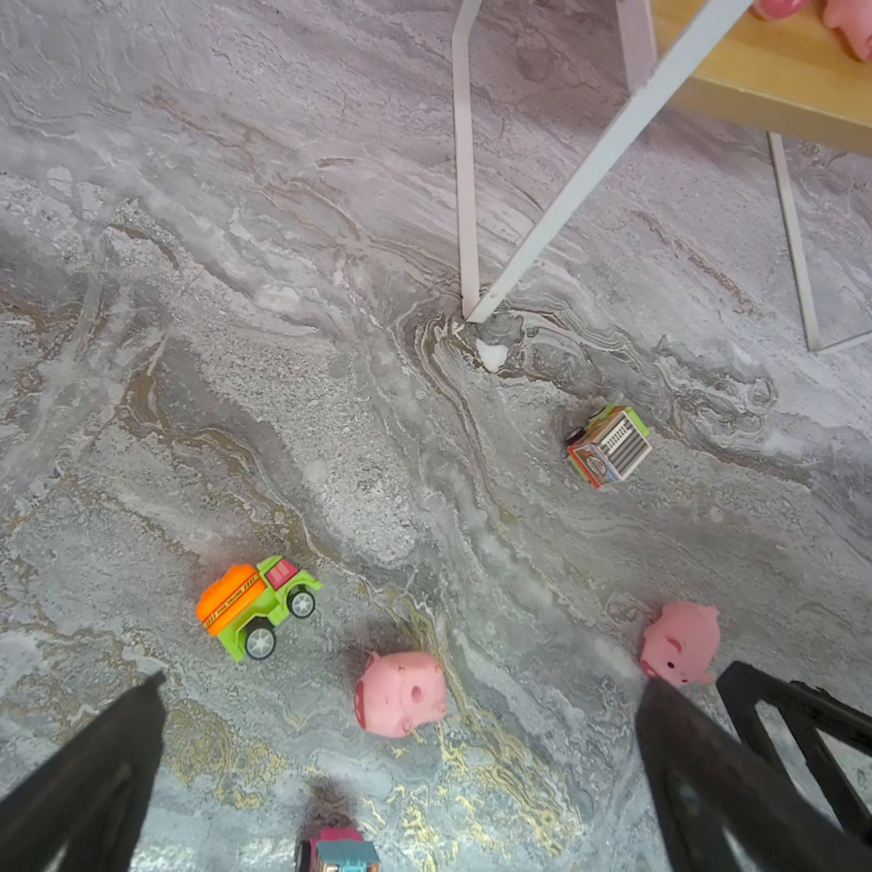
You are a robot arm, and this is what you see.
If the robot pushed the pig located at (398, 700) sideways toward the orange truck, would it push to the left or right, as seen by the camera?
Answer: left
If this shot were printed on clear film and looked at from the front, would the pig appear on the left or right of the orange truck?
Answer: right
